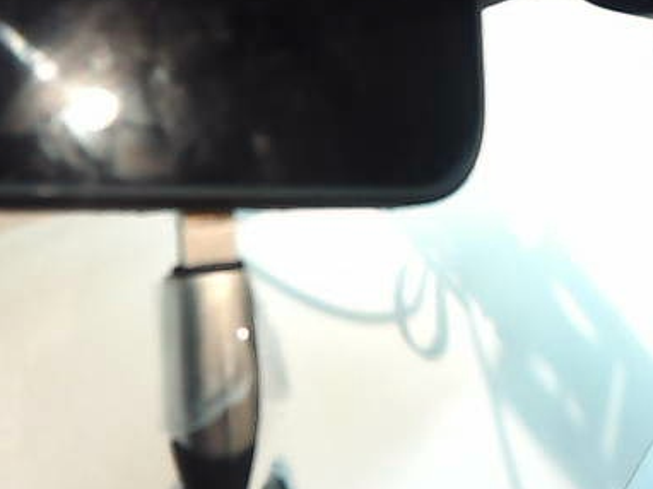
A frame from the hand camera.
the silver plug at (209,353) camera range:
82 mm
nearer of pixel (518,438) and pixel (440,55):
pixel (440,55)
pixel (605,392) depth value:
346 mm
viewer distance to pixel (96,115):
72 mm
